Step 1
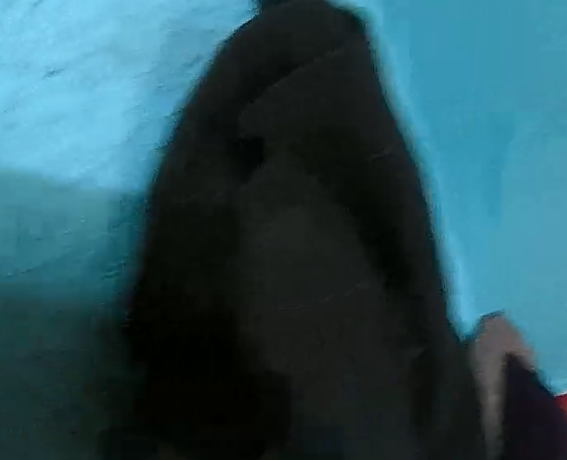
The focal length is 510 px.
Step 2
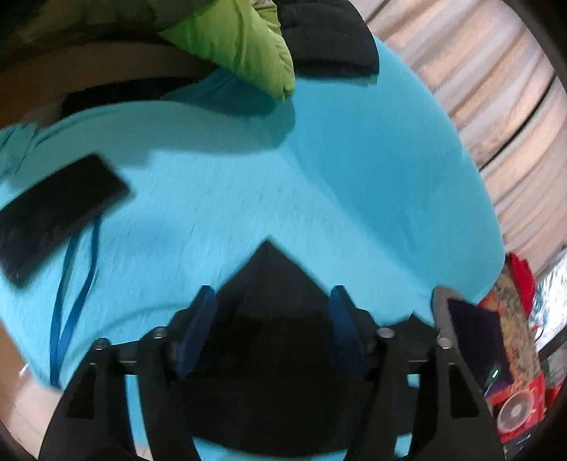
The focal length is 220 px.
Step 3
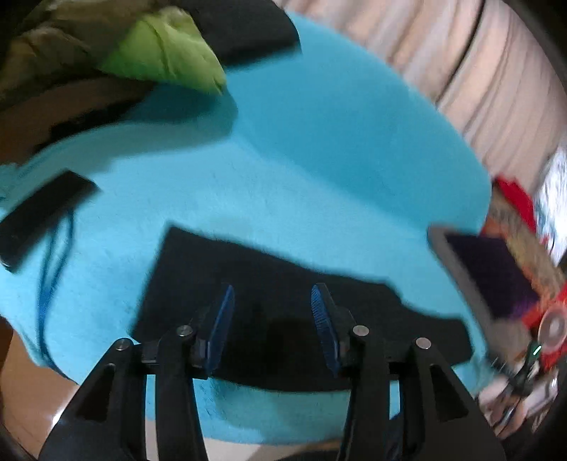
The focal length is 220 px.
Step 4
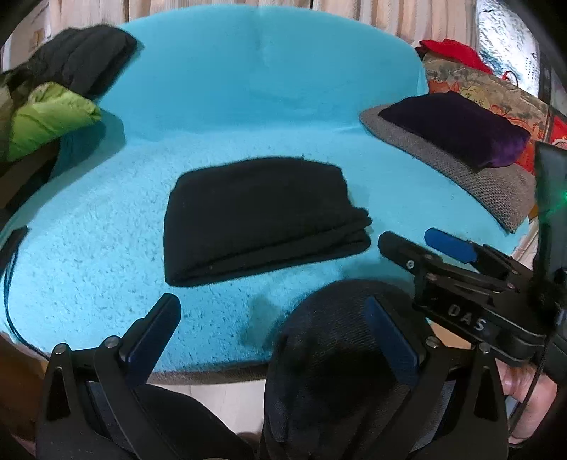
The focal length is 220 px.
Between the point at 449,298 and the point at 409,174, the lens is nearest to the point at 449,298.
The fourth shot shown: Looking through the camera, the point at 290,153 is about 18in away.
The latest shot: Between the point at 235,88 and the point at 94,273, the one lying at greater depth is the point at 235,88.
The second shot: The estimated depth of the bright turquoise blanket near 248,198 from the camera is 13in.
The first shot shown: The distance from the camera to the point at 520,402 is 31in.
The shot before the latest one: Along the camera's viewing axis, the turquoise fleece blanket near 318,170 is 24in out.
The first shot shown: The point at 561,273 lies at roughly 31in from the camera.
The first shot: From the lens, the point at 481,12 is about 20in away.
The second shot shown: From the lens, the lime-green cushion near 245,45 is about 10in away.
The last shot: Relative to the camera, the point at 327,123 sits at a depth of 26in.
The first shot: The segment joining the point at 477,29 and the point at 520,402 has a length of 24in.
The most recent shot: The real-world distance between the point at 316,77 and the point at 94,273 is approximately 29in.
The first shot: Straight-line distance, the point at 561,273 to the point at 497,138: 13in.
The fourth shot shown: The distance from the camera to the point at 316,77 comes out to 22in.
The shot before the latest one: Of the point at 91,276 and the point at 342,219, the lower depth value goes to the point at 91,276.
